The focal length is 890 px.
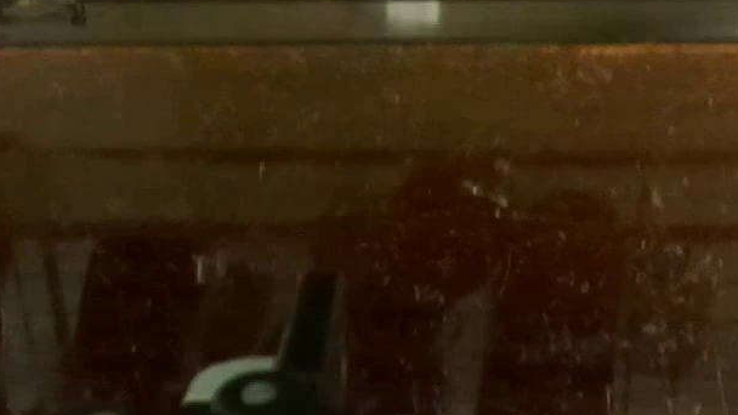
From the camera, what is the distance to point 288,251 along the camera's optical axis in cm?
48.2

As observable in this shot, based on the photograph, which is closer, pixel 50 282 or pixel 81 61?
pixel 81 61

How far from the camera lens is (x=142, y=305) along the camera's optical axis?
506mm

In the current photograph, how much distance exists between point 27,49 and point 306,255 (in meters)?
0.176

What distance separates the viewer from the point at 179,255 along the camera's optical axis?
491 mm

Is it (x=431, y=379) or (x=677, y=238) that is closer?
(x=677, y=238)

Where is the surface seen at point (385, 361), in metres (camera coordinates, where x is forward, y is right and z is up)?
(0.500, 0.009, -0.086)

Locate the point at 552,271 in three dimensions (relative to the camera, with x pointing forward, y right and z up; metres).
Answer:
(0.467, 0.097, -0.034)

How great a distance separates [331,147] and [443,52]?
75 mm

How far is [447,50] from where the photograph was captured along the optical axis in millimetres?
430

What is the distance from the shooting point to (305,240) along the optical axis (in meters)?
0.478

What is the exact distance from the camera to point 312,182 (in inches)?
18.31

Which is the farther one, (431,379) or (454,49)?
(431,379)

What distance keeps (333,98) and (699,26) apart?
0.901ft

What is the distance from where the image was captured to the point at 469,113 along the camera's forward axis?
0.441 m

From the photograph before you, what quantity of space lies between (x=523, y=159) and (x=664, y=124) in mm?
71

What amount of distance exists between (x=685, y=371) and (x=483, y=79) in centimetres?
19.7

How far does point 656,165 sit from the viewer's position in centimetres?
44.0

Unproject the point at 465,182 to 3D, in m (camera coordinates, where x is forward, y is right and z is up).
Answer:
(0.455, 0.050, 0.013)

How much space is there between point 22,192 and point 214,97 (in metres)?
0.122

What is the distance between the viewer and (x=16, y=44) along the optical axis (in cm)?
46.4
